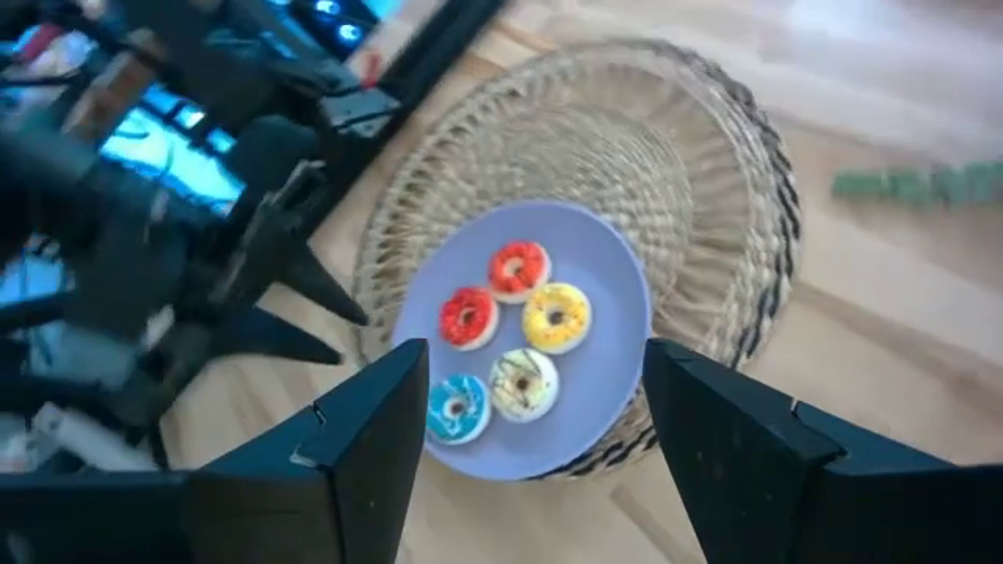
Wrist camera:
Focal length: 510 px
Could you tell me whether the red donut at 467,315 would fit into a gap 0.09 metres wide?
Yes.
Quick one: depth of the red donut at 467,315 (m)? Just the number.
0.378
